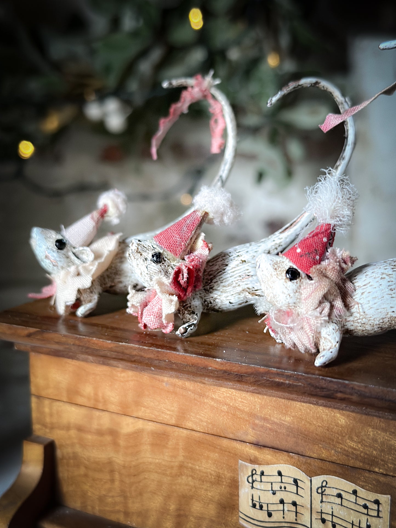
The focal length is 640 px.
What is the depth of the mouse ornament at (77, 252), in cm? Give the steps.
Endpoints: (120, 191), (28, 296)
Actual size: about 4.7 cm
Apparent size = sqrt((120 - 28)^2 + (296 - 191)^2) = 140 px
Depth = focal length * actual size / apparent size = 640 * 4.7 / 140 = 21.5 cm
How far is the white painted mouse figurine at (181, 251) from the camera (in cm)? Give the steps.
Endpoints: (210, 187), (142, 328)
Actual size: about 4.8 cm
Apparent size = sqrt((210 - 142)^2 + (328 - 187)^2) = 157 px
Depth = focal length * actual size / apparent size = 640 * 4.8 / 157 = 19.6 cm
